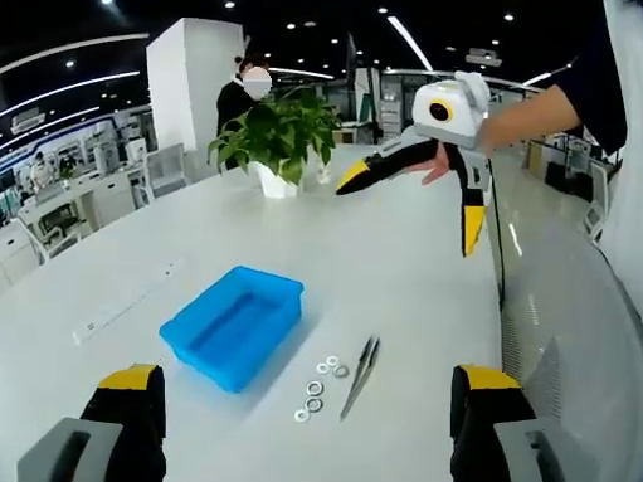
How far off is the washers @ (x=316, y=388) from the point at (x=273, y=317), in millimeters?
96 mm
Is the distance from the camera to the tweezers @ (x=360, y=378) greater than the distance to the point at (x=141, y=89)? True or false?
false
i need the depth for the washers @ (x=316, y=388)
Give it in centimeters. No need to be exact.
26 cm
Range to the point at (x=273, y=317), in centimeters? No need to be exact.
30 cm
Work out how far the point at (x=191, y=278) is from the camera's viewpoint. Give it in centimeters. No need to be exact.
46 cm
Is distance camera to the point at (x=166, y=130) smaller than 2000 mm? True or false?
false
